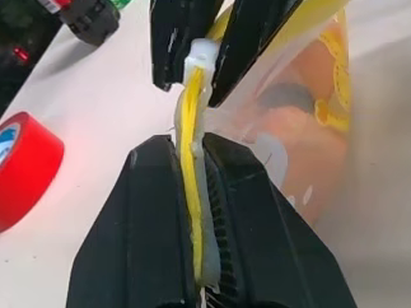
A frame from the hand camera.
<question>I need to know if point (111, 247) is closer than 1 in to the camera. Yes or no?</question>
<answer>No.</answer>
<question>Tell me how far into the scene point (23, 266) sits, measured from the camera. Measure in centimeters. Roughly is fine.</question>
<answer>37 cm.</answer>
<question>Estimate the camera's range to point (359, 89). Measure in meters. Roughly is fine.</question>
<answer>Roughly 0.24 m.</answer>
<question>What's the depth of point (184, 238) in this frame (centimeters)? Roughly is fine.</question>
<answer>It's 7 cm away.</answer>
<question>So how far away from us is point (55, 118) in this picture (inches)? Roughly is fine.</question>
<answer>20 in or so.</answer>
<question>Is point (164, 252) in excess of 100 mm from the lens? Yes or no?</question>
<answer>No.</answer>
